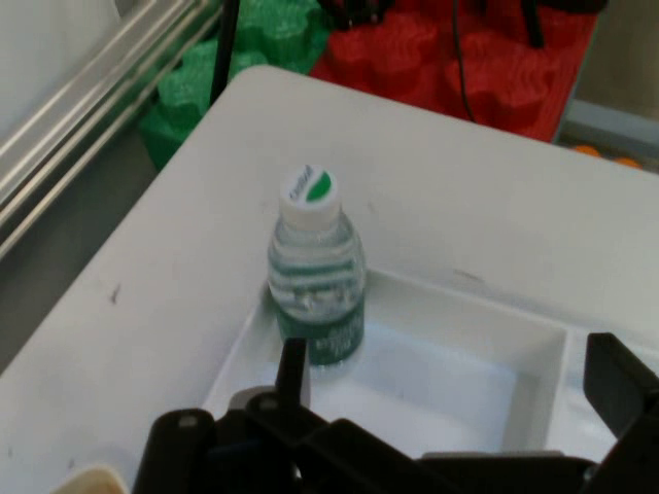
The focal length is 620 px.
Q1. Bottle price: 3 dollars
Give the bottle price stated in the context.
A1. 3 dollars

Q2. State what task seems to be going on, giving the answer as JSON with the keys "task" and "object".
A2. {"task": "picking up a bottle from a tray or placing it there", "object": "small plastic bottle"}

Q3. In three-dimensional space, how far apart are the white box at x=534, y=356 and point x=146, y=233? Give it in meters. Digits only.
A3. 0.334

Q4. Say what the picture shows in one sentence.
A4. The picture shows a small bottle of clear liquid standing in a white tray on a white table, seen from above a black gripper.

Q5. If you measured from the camera, how much farther would point x=256, y=39 be than the white box at x=534, y=356? Give it in meters. Digits only.
A5. 0.374

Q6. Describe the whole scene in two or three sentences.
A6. A small clear plastic bottle with a white cap and a green label stands in the corner of a shallow white tray on a white table. Black gripper parts reach in along the bottom and right edges of the view. Behind the table are bumpy green and red sheets, with metal rails at the upper left.

